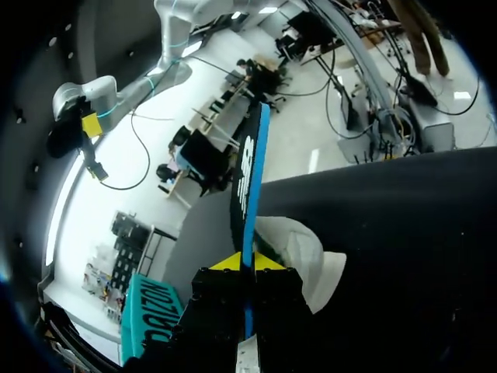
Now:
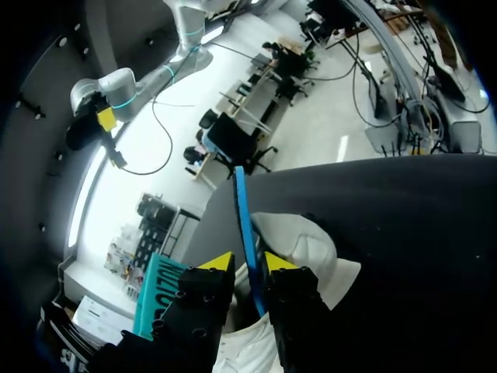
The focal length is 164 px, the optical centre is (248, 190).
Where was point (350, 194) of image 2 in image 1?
[332, 199]
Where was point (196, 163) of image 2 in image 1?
[169, 181]
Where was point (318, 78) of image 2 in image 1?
[290, 94]
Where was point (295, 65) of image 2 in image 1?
[268, 81]
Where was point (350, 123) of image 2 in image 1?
[322, 137]
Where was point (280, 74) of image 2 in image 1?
[253, 90]
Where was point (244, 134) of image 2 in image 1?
[216, 150]
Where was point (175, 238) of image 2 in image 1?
[151, 258]
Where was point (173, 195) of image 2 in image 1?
[147, 214]
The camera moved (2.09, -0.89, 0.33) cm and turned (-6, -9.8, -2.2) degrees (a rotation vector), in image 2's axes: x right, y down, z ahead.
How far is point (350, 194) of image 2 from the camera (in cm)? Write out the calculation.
Match in image 1: (332, 199)
Lens distortion: too large to triangulate
Depth by eye ≈ 19.0 cm
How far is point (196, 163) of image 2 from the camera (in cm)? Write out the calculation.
Match in image 1: (169, 181)
Lens distortion: too large to triangulate
Depth by eye ≈ 276.5 cm
